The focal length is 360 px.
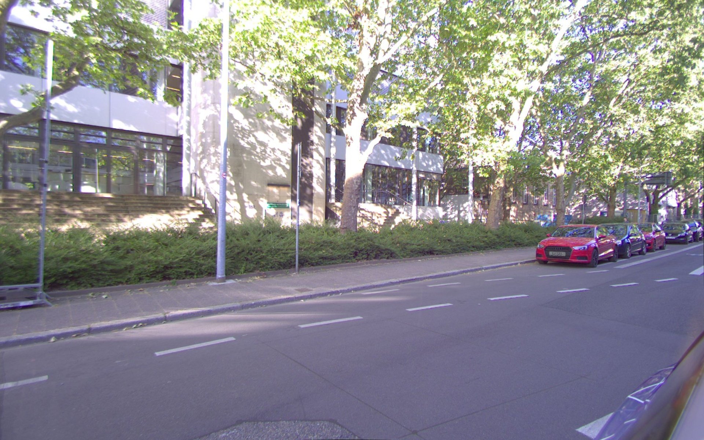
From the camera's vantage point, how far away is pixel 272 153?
17.9 m

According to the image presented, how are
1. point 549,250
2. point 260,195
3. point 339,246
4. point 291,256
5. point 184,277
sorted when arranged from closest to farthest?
point 184,277, point 291,256, point 339,246, point 549,250, point 260,195

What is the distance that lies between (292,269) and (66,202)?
9397 mm

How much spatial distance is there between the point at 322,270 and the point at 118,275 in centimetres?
457

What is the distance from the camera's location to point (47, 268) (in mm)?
6298

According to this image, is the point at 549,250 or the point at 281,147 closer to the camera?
the point at 549,250

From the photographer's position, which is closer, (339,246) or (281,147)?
(339,246)

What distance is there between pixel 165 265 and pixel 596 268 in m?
12.3

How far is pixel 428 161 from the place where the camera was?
3332 centimetres

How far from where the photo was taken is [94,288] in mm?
6661

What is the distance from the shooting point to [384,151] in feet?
97.2

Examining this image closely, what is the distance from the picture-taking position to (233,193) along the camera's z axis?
16660mm

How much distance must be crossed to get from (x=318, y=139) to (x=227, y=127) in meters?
11.8

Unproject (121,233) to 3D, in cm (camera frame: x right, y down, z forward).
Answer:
(-509, 37, 822)

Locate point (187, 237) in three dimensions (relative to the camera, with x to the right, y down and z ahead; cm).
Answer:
(-374, 49, 848)

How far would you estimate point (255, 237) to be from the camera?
30.2 ft

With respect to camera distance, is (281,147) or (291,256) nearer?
(291,256)

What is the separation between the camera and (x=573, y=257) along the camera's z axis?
12.0 metres

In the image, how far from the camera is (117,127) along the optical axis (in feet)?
58.4

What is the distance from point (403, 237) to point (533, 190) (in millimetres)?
41143

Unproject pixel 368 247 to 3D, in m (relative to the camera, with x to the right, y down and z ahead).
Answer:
(0.64, 0.94, 11.08)

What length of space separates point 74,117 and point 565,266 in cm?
2115

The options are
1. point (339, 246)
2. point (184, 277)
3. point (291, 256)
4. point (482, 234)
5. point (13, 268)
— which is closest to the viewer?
point (13, 268)
